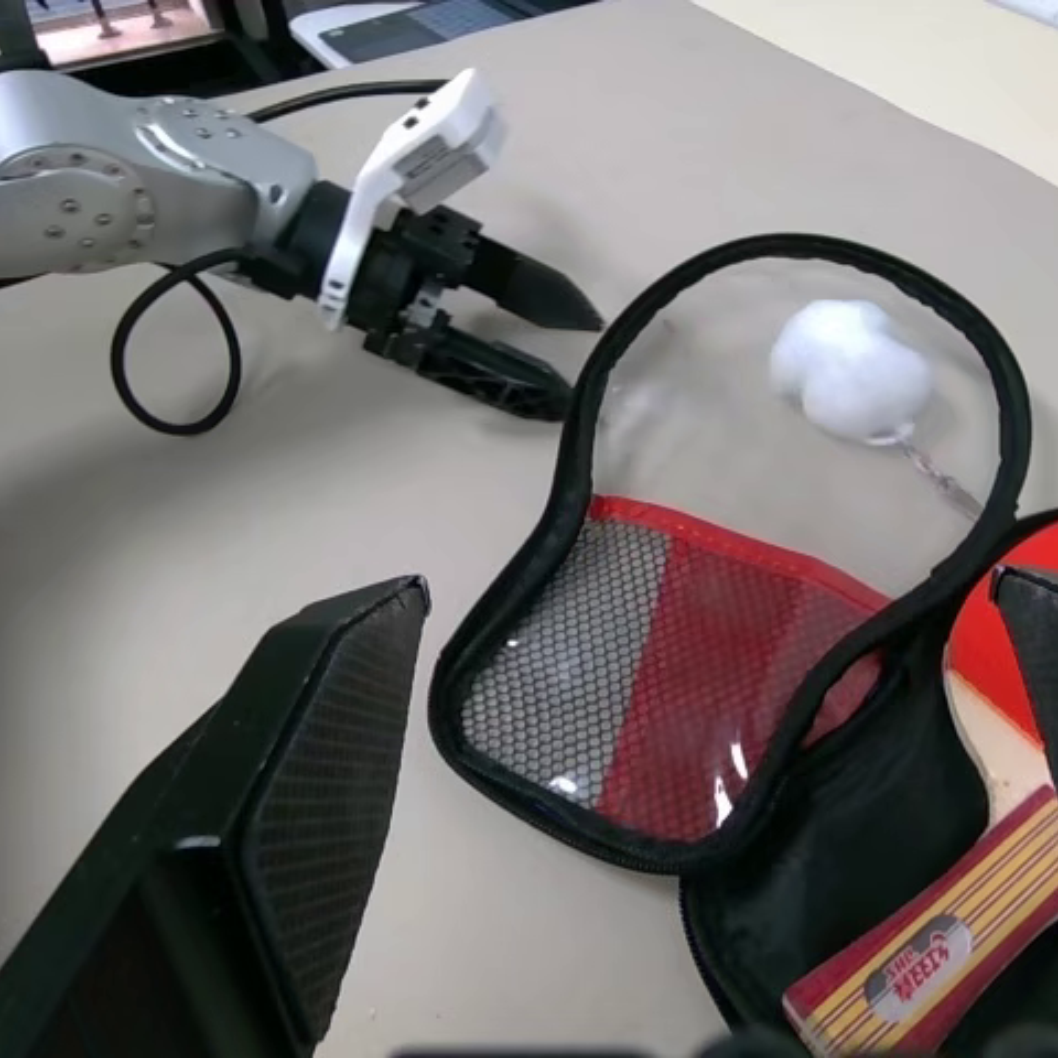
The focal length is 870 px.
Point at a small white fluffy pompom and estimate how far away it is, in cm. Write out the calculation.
Pixel: (862, 384)
Opposite edges: (783, 332), (922, 405)
Span in pixels = sqrt((922 - 783)^2 + (405 - 332)^2) = 157 px
Physical span: about 6.7 cm
Distance = focal length * physical span / span in pixels = 870 * 6.7 / 157 = 37.1 cm
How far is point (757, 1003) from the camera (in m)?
0.222
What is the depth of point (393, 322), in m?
0.377
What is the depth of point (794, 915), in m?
0.235
